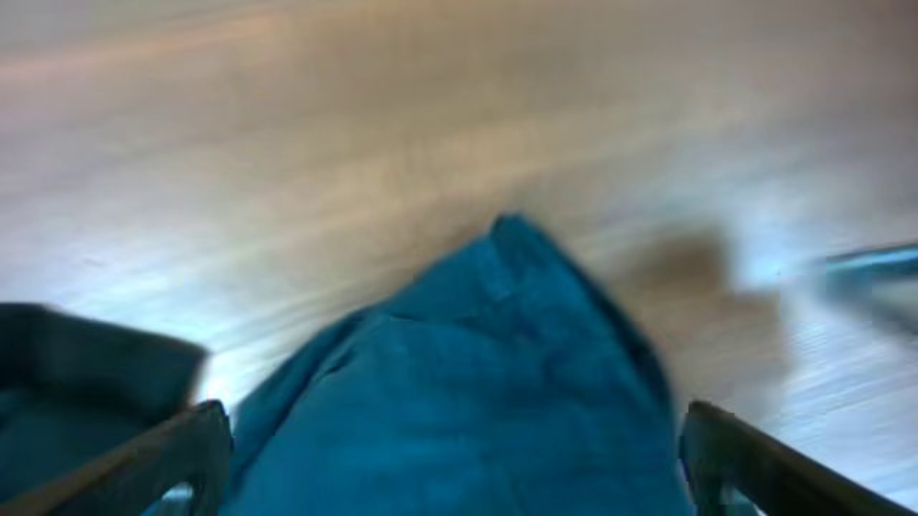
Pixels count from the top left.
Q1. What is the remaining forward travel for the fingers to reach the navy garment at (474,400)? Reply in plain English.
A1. Along the tool axis, the navy garment at (474,400) sits beyond the tool tip by 16 cm.

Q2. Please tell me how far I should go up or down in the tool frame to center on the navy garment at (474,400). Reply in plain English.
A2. The up/down offset of the navy garment at (474,400) from the tool axis, in the gripper frame, is 14 cm down.

